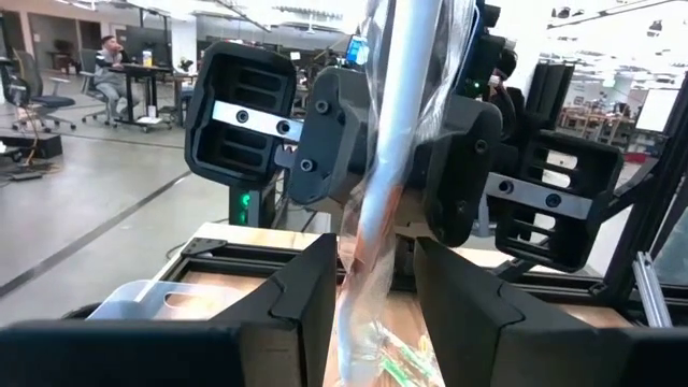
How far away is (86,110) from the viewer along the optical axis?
5266 millimetres

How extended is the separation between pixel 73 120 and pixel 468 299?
6601mm

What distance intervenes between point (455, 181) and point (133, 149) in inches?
207.16

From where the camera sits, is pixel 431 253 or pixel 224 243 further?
pixel 224 243

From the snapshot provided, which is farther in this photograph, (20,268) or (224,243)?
(20,268)

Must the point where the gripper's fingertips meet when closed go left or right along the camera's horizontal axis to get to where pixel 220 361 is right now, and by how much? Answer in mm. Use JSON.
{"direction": "left", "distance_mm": 23}

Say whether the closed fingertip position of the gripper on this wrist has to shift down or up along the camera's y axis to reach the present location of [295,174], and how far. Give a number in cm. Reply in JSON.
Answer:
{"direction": "up", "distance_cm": 2.8}

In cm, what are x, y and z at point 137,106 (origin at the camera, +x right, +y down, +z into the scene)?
(-327.9, -140.2, 541.2)

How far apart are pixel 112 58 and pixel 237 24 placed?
1.813 meters

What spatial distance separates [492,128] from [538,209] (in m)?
0.048

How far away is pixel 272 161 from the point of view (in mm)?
173

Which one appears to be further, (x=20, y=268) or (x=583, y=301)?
(x=20, y=268)

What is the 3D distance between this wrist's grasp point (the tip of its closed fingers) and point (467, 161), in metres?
0.055

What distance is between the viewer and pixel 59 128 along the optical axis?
477.3 centimetres

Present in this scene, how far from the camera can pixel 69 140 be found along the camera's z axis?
4528 millimetres

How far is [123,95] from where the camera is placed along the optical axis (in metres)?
5.209

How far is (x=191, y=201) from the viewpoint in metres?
3.159

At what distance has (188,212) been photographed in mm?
2947

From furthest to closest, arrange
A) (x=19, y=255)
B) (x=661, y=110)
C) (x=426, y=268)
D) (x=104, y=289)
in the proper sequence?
(x=661, y=110), (x=19, y=255), (x=104, y=289), (x=426, y=268)

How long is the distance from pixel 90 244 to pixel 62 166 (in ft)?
6.483

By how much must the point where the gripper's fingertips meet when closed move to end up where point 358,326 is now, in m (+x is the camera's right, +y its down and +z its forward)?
(-0.006, 0.023, 0.003)

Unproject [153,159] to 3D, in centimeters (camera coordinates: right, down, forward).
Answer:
(-237.2, -45.1, 425.2)

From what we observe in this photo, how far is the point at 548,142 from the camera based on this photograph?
157 mm

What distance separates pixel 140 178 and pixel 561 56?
212.45 inches

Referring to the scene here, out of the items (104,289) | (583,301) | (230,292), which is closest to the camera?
(230,292)

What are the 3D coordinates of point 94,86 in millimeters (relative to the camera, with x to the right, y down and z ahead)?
(-3644, -1587, 4974)

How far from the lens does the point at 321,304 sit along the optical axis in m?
0.076
